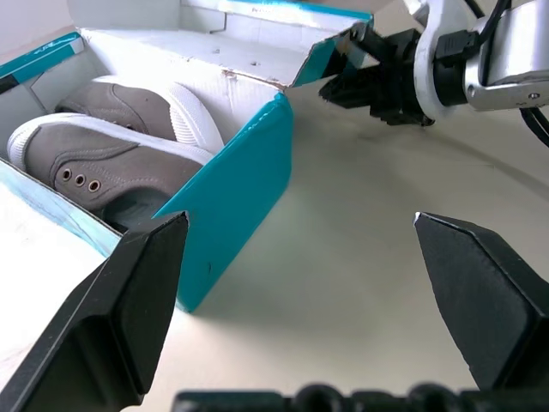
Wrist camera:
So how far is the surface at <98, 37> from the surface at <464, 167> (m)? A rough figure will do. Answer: 0.34 m
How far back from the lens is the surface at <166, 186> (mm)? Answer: 205 mm
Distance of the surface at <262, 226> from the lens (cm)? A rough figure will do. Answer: 26 cm
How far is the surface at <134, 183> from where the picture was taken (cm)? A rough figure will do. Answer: 21 cm
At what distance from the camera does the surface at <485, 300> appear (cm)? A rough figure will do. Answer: 7 cm
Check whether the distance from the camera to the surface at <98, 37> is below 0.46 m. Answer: Yep
